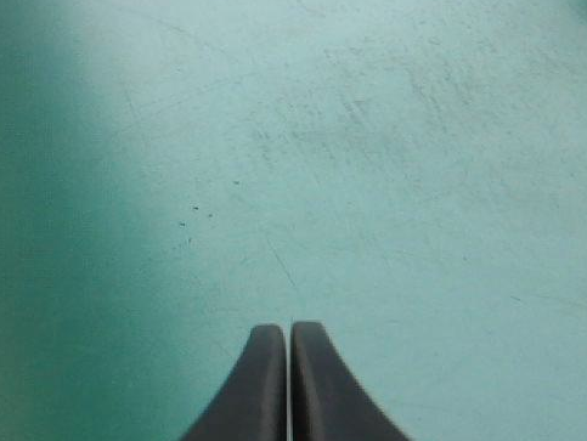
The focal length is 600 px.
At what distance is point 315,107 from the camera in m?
0.400

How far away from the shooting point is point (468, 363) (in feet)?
0.931

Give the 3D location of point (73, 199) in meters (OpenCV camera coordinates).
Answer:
(-0.129, -0.012, 0.352)

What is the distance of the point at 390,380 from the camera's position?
0.917ft

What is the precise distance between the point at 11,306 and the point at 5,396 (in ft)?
0.160

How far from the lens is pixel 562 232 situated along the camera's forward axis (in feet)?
1.082

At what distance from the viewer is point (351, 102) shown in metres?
0.402

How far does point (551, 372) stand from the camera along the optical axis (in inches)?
11.04

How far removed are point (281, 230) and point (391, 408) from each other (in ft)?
0.370

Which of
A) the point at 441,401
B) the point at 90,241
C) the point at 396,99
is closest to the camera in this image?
the point at 441,401

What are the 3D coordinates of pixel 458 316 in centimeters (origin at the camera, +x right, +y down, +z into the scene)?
(8.1, 4.7, 29.9)

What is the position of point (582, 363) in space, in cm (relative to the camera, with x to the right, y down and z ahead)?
(13.3, 6.6, 28.3)

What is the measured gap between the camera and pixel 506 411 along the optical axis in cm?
27.0

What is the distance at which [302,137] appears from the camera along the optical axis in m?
0.381

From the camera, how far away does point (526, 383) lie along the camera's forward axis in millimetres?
277

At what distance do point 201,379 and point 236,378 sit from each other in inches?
7.76

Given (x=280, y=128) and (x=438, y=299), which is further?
(x=280, y=128)

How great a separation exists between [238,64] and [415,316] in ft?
0.752

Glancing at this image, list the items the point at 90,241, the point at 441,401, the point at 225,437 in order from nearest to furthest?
the point at 225,437 < the point at 441,401 < the point at 90,241

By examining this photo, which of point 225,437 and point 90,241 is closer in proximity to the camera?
point 225,437

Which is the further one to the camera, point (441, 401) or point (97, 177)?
point (97, 177)

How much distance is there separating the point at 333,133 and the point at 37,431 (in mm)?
235

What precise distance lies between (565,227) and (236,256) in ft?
0.588
